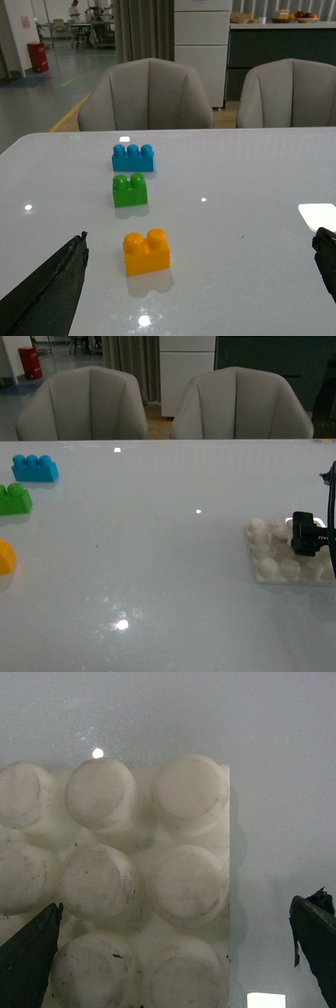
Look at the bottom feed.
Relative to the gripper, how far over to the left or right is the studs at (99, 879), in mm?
Best guess: 21 millimeters to the left.
